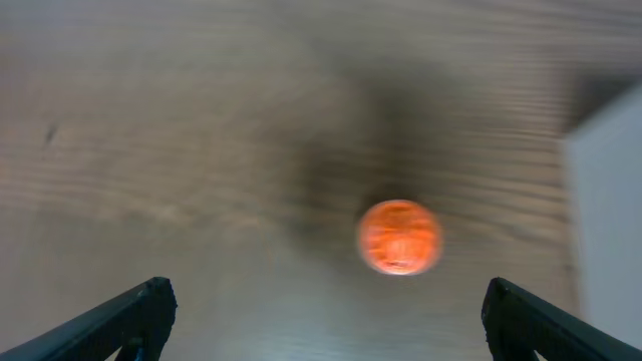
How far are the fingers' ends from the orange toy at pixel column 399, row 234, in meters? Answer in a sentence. Distance from the claw tips to the orange toy at pixel column 399, row 234 is estimated at 0.139m.
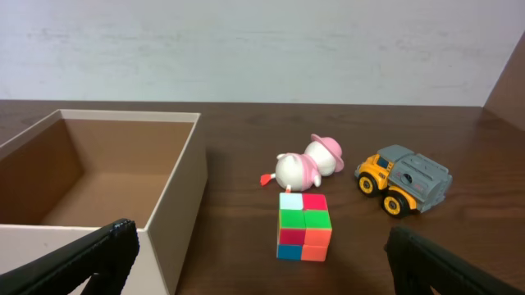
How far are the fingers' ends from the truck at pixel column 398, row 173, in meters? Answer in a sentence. Distance from the claw tips to the truck at pixel column 398, row 173 is estimated at 0.277m.
